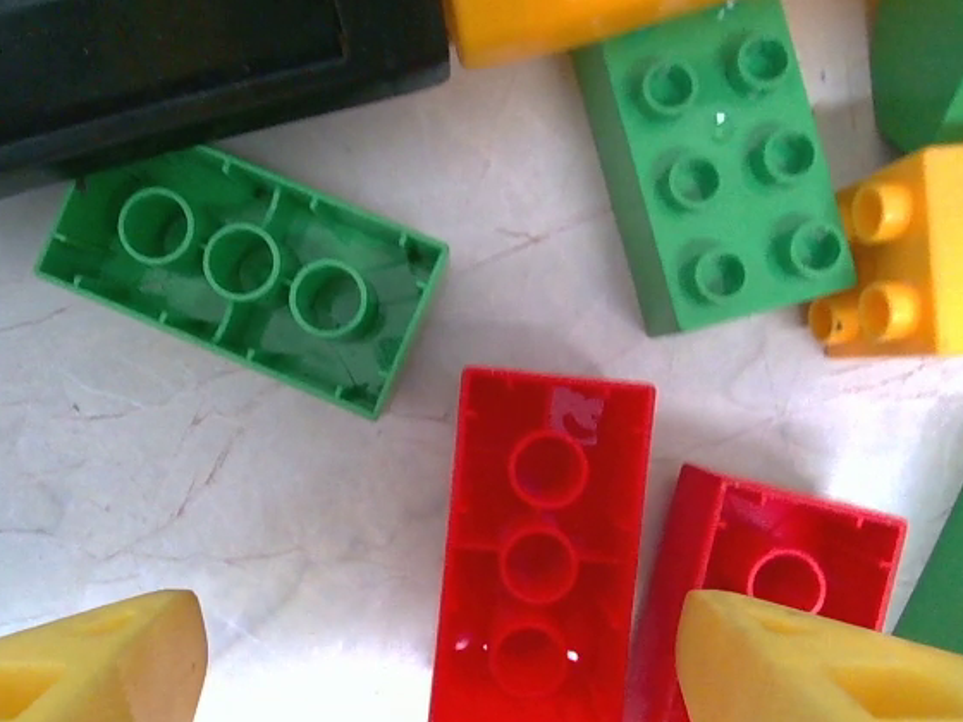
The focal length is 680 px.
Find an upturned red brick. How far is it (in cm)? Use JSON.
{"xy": [540, 561], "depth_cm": 11.5}
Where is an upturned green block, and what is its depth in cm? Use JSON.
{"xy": [248, 272], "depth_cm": 13.0}
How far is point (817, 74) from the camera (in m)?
0.13
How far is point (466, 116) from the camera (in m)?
0.13
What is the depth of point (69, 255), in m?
0.12
